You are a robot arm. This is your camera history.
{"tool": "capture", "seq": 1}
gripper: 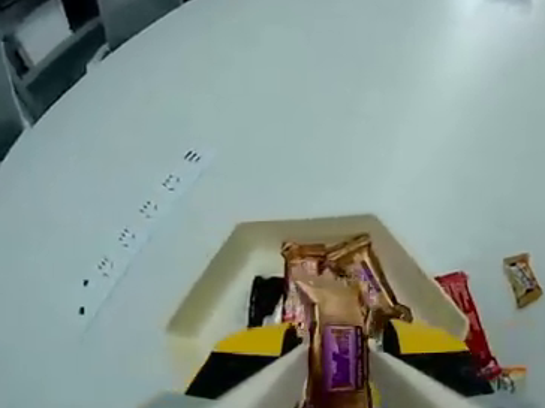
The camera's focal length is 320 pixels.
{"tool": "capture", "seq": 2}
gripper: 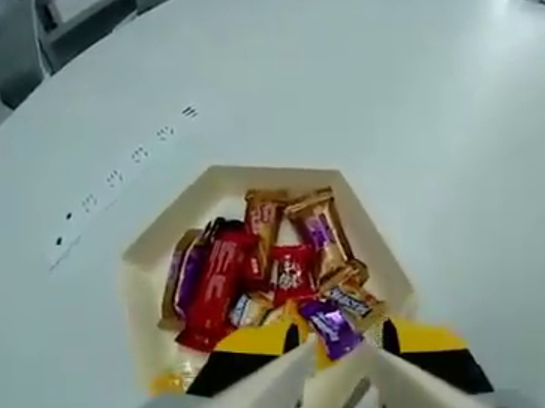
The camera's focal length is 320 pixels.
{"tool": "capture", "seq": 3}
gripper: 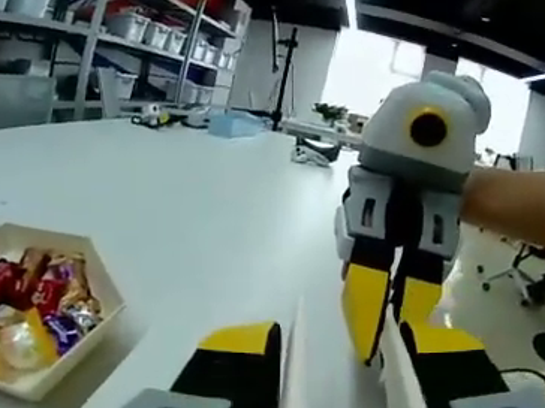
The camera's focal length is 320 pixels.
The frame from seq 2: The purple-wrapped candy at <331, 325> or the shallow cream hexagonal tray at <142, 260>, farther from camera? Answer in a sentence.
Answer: Between the shallow cream hexagonal tray at <142, 260> and the purple-wrapped candy at <331, 325>, the one that lies farther from the camera is the shallow cream hexagonal tray.
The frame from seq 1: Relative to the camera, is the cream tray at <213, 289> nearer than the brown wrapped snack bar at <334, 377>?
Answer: no
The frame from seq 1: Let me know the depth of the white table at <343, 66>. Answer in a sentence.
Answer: The white table at <343, 66> lies at roughly 41.4 cm from the camera.
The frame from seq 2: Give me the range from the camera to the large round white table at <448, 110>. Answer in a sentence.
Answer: Along the camera's viewing axis, the large round white table at <448, 110> is 30.1 cm out.
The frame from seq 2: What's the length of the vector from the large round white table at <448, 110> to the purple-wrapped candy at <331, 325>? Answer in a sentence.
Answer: A straight line from the large round white table at <448, 110> to the purple-wrapped candy at <331, 325> would be 26.4 cm long.
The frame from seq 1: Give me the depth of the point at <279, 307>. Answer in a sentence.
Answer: Measured from the camera, the point at <279, 307> is 23.8 cm away.
